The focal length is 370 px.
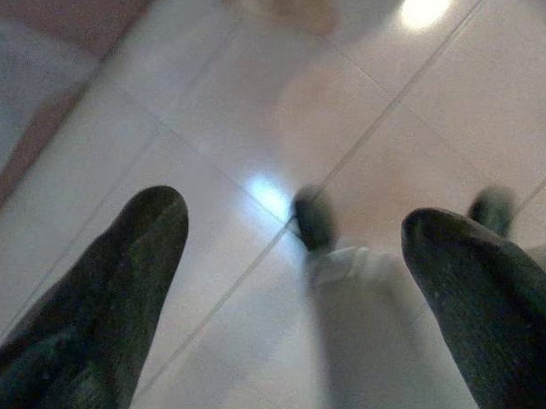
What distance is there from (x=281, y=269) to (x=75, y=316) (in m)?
0.609

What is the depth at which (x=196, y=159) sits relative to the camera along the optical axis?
65.8 centimetres

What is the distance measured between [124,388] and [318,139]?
58.7 cm

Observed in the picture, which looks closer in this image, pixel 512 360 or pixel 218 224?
pixel 512 360

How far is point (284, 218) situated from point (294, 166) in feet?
0.305

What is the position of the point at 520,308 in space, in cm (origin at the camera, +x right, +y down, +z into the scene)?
(4.1, 1.7, 6.1)

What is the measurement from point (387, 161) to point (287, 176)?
17.2 centimetres

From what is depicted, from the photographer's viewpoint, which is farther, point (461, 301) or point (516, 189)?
point (516, 189)

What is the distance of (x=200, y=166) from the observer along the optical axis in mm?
659

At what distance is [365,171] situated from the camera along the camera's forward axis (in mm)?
628

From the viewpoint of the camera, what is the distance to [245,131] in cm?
64.2

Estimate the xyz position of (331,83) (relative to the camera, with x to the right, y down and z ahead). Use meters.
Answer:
(0.099, -0.204, 0.618)

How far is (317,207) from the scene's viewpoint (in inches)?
25.14

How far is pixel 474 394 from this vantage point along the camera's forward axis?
0.245ft

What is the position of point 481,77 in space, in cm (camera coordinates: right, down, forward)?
(34.3, -21.0, 60.0)

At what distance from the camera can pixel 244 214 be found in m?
0.657

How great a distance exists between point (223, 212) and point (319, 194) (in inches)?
6.81

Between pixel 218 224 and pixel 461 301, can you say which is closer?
pixel 461 301

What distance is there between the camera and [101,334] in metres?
0.060

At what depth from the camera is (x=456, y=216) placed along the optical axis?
88 millimetres

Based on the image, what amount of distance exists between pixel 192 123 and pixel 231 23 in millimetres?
181
